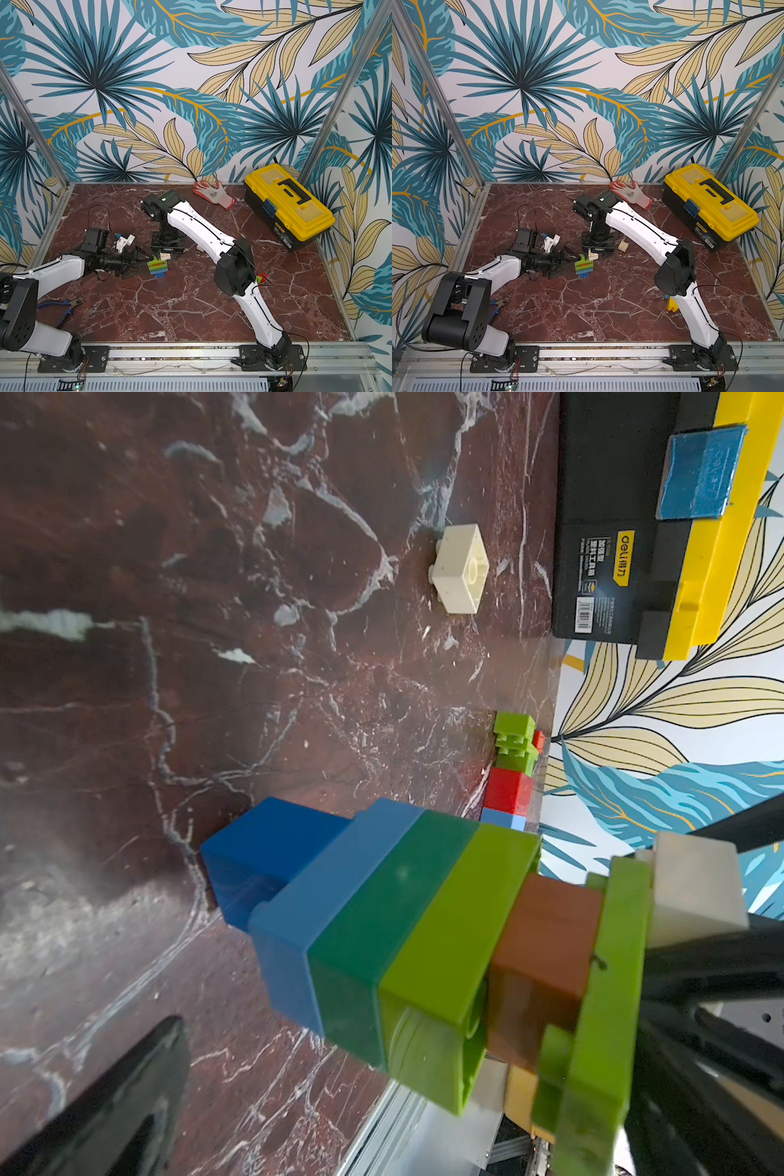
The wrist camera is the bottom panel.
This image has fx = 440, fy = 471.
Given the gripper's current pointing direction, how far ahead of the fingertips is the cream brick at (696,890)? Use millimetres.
around 29 millimetres
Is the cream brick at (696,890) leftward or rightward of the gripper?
right
